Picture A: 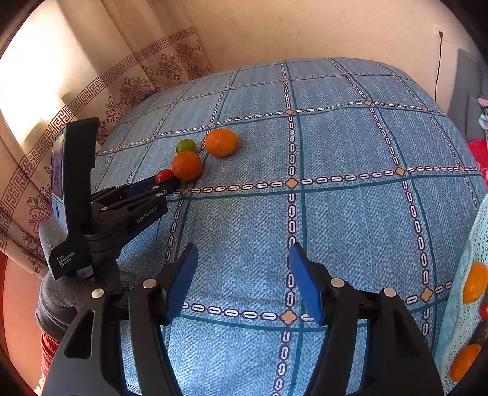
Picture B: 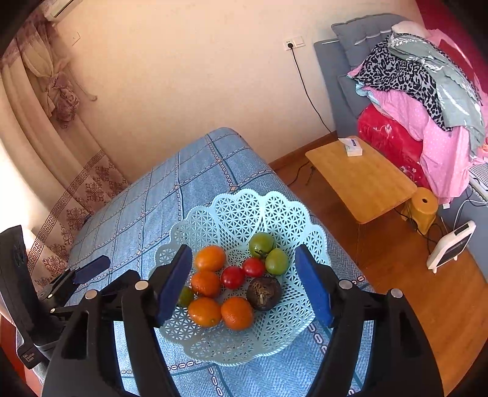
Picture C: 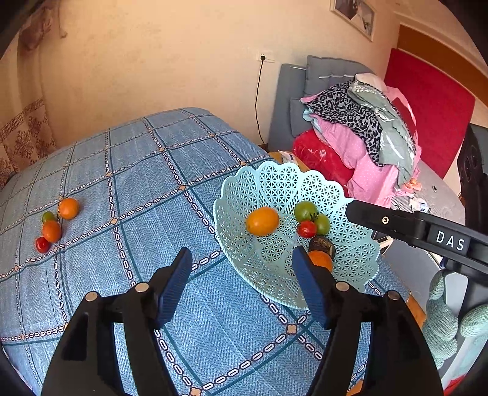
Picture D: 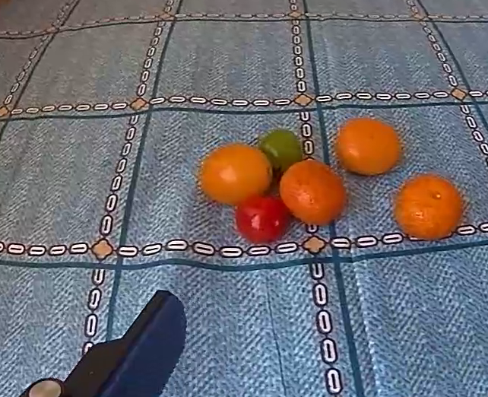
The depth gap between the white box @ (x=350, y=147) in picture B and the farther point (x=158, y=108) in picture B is 15.8 cm.
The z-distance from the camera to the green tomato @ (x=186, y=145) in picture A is 24.1 cm.
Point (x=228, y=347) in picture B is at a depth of 14.4 cm.
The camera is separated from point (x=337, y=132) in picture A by 20.2 cm.
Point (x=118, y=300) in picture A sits 6.4 cm from the camera.
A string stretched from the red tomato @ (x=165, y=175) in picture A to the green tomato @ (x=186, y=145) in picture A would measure 5.2 cm.
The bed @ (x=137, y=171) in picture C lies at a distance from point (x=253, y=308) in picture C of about 30.5 cm.
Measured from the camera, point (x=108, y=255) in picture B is 40.5 cm away.
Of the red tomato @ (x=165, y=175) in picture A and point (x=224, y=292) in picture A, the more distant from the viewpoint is the red tomato @ (x=165, y=175) in picture A.
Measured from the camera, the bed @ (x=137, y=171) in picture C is 31.5 cm away.
